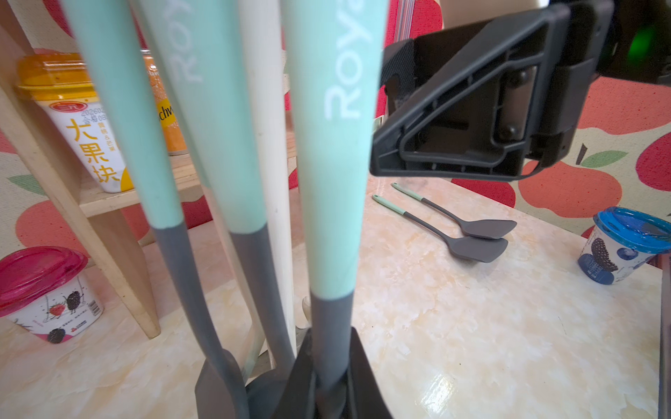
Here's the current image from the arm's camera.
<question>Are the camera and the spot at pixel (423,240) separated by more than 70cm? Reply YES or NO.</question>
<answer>NO</answer>
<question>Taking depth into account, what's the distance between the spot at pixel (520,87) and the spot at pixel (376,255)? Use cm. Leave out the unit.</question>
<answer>40.4</answer>
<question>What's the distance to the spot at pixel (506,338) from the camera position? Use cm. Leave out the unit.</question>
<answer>34.7</answer>
